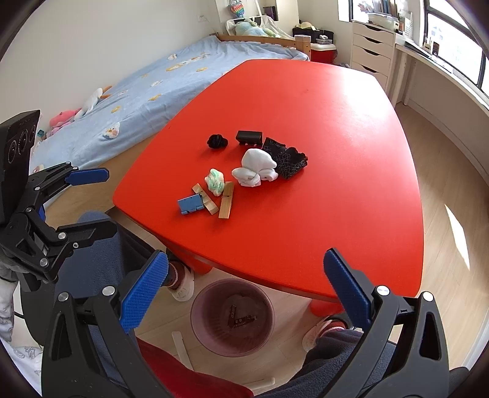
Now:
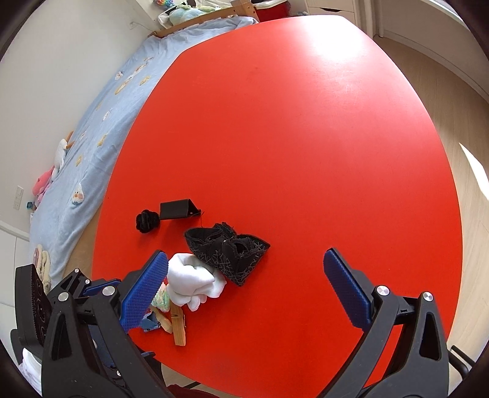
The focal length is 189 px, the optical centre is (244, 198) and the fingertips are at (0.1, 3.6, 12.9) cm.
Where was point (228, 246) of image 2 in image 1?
[291, 148]
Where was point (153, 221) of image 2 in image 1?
[223, 142]
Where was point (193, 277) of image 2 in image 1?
[267, 157]
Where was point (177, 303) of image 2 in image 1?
[244, 176]
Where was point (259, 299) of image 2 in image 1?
[295, 191]
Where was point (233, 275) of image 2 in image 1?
[288, 165]
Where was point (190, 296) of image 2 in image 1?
[256, 172]
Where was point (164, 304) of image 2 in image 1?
[219, 186]
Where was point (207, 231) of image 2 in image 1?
[277, 143]
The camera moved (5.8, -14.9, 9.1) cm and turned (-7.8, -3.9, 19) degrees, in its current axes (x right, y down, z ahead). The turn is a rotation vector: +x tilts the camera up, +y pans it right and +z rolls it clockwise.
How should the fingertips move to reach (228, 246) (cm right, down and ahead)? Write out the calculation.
Same point in image 1: (291, 148)
Lens distortion: small
Corrected for the turn = (291, 148) rotated by (7.8, 3.9, -19) degrees = (283, 103)
Parallax in y = 103 - 246 = -143 px
Pixels from centre = 103 - 198 = -95 px
Depth = (focal length * move down - pixels from centre * move ahead) / parallax = (189 * (-14.9) - (-95) * 9.1) / (-143) = (-2816.1 - (-864.5)) / (-143) = -1951.6 / (-143) = 13.6 cm
Right of the camera = (x - centre x) * depth / focal length = (228 - 244) * 13.6 / 189 = -1.2 cm
Down from the camera = (y - centre y) * depth / focal length = (246 - 198) * 13.6 / 189 = 3.5 cm
Offset = (right, down, depth) - fingertips = (-1.2, 3.5, 13.6) - (0.1, 3.6, 12.9) = (-1.3, -0.1, 0.7) cm
Is that point where the fingertips would close? maybe
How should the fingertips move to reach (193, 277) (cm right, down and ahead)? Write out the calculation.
Same point in image 1: (267, 157)
Lens distortion: small
Corrected for the turn = (267, 157) rotated by (7.8, 3.9, -19) degrees = (261, 121)
Parallax in y = 121 - 277 = -156 px
Pixels from centre = 121 - 198 = -77 px
Depth = (focal length * move down - pixels from centre * move ahead) / parallax = (189 * (-14.9) - (-77) * 9.1) / (-156) = (-2816.1 - (-700.7)) / (-156) = -2115.4 / (-156) = 13.6 cm
Right of the camera: about -4.0 cm
Down from the camera: about 6.2 cm
Offset = (right, down, depth) - fingertips = (-4.0, 6.2, 13.6) - (0.1, 3.6, 12.9) = (-4.1, 2.6, 0.7) cm
Is that point where the fingertips would close? no
